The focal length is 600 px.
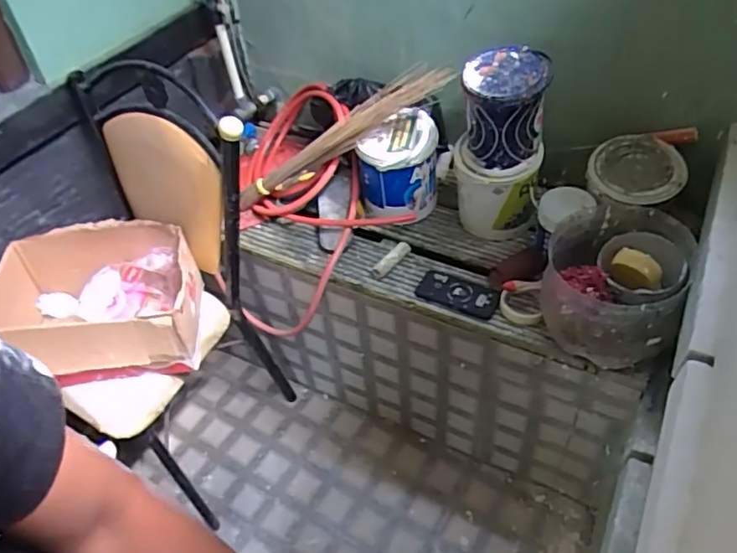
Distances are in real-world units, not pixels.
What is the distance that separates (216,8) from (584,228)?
0.921 m

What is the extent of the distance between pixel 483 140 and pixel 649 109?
344 mm

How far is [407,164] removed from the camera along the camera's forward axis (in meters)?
1.239

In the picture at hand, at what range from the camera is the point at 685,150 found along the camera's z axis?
120.1 cm

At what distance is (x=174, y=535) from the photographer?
18.57 inches

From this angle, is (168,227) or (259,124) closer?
(168,227)

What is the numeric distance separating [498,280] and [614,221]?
252mm

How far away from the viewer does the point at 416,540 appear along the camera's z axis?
1439 mm

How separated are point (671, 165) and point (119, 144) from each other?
1.068 m

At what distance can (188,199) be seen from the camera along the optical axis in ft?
3.923

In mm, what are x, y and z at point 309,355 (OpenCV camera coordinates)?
(-156, 210, 1591)

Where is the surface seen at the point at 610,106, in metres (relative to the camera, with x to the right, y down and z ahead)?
(0.506, -0.354, 1.228)

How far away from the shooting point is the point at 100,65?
3.724 feet

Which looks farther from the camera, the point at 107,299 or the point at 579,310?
the point at 107,299

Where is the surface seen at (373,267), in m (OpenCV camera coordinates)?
(0.010, -0.019, 1.295)

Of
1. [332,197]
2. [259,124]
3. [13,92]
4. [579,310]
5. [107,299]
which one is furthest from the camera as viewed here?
[259,124]

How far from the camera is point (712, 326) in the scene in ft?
2.666

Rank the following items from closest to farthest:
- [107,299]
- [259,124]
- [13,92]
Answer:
[13,92] < [107,299] < [259,124]

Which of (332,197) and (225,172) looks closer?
(225,172)

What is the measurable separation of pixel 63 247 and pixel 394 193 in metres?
0.690

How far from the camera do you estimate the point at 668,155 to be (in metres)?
1.132

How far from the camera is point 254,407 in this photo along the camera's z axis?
1.701 meters

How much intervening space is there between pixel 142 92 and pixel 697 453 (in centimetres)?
108.0
